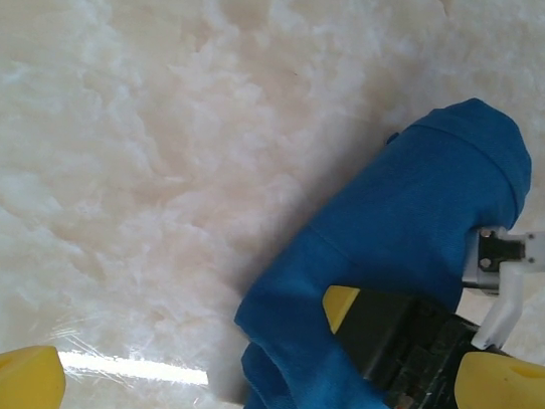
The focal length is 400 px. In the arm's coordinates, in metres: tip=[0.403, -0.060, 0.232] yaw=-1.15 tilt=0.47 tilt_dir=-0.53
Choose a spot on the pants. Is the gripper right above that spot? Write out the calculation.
Pants: at (395, 241)
Where the gripper would land: (148, 219)
Error right in the picture ≈ 0.148 m
Error up in the picture ≈ -0.008 m
Picture right, in the arm's axes = (cos(yaw), sin(yaw)) = (cos(-1.15), sin(-1.15)) = (0.408, -0.913)
Picture up, in the arm's axes = (-sin(yaw), cos(yaw)) = (0.913, 0.408)
Move = error right · picture right + error up · picture up = 0.148 · (0.408, -0.913) + (-0.008) · (0.913, 0.408) = (0.053, -0.138) m
Target = tip + move = (0.403, -0.060) + (0.053, -0.138) = (0.456, -0.198) m
Length of the move = √(0.053² + (-0.138)²) = 0.148 m
Lined up (within 0.02 m)? 0.148 ≥ 0.02, so no
